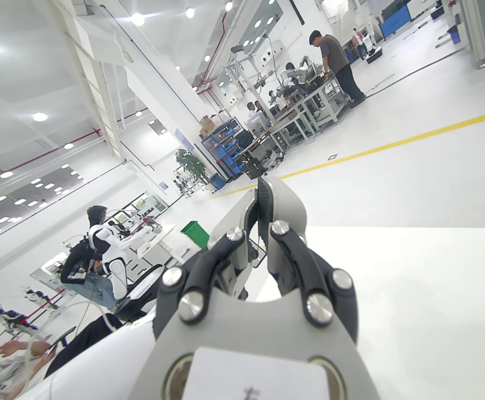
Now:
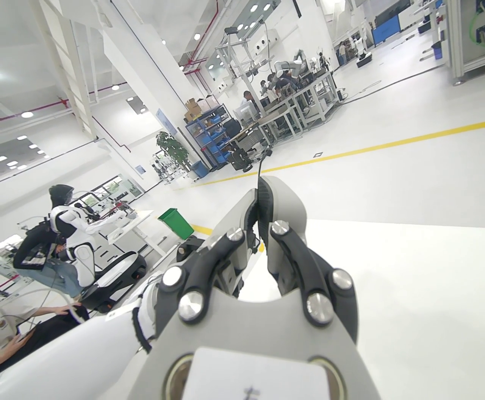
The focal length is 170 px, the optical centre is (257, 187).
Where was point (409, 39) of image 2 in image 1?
[422, 27]
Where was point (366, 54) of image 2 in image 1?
[375, 49]
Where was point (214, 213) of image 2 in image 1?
hidden
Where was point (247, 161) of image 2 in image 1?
[261, 169]
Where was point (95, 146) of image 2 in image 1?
[124, 168]
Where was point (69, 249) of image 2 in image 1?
[104, 264]
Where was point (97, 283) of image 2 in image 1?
[129, 295]
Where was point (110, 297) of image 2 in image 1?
[141, 309]
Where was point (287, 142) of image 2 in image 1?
[299, 148]
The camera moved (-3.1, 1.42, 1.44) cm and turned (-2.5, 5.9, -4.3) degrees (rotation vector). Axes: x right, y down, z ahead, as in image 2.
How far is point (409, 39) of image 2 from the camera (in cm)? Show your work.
Same point in image 1: (422, 27)
Lens distortion: small
With the camera's turn undone = (422, 27) rotated by (2.5, -5.9, 4.3) degrees = (407, 40)
Shift in x = 407 - 409 = -2 px, too small to triangulate
Depth by eye ≈ 474.9 cm
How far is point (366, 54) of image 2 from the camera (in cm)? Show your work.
Same point in image 1: (375, 49)
Lens distortion: small
With the camera's turn undone = (375, 49) rotated by (2.5, -5.9, 4.3) degrees = (364, 55)
Shift in x = 364 - 366 = -2 px, too small to triangulate
Depth by eye ≈ 507.4 cm
